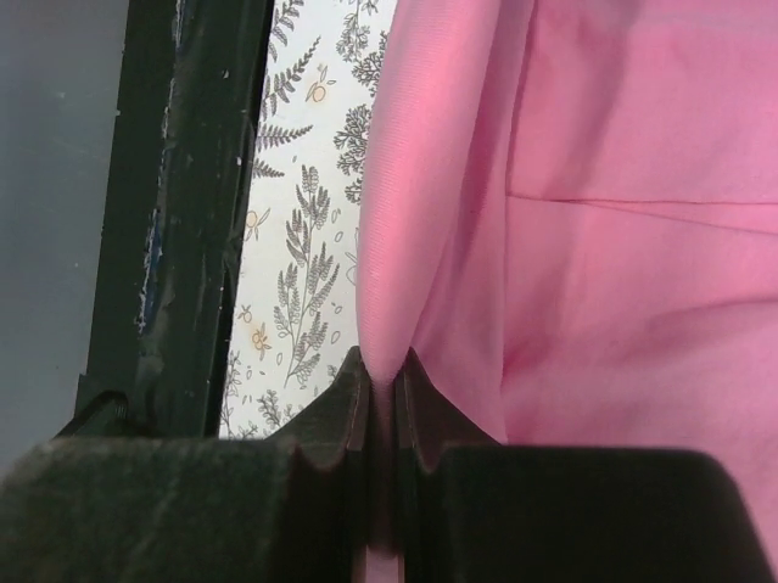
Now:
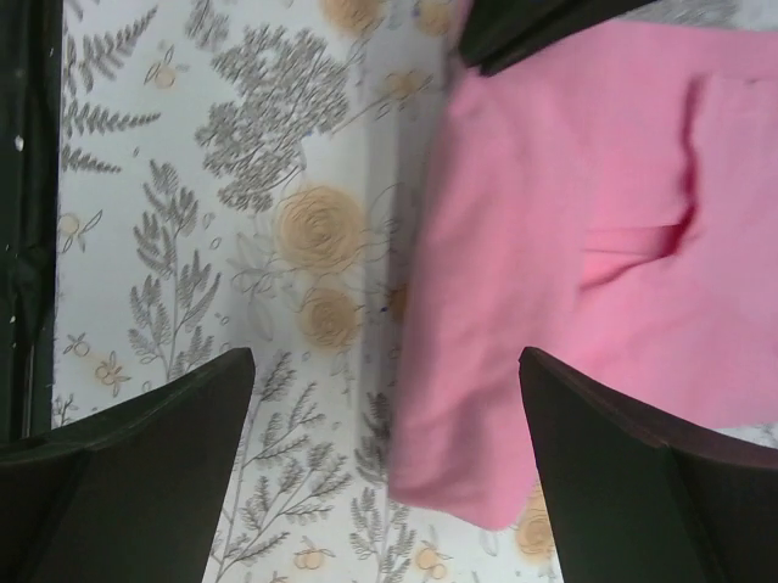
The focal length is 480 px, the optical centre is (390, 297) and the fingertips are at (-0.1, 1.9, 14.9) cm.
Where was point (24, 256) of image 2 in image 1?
[233, 243]
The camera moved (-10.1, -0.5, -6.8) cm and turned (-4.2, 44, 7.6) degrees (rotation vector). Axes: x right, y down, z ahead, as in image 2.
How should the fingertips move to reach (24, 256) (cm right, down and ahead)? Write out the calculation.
Match in image 1: (233, 243)
Lens distortion: small
Corrected for the turn = (233, 243) rotated by (4.2, -44, -7.6) degrees = (-550, 216)
Parallax in x = -550 - 24 = -574 px
Pixels from centre = -550 - 390 = -940 px
Depth = (focal length · move right - pixels from centre · move ahead) / parallax = (480 · (-10.1) - (-940) · (-6.8)) / (-574) = (-4848 - 6392) / (-574) = -11240 / (-574) = 19.6 cm
Right of the camera ≈ -15.2 cm
Down from the camera ≈ -1.7 cm
Offset = (right, down, depth) - fingertips = (-15.2, -1.7, 19.6) - (-0.1, 1.9, 14.9) = (-15.1, -3.6, 4.7) cm
Between the fingers? no
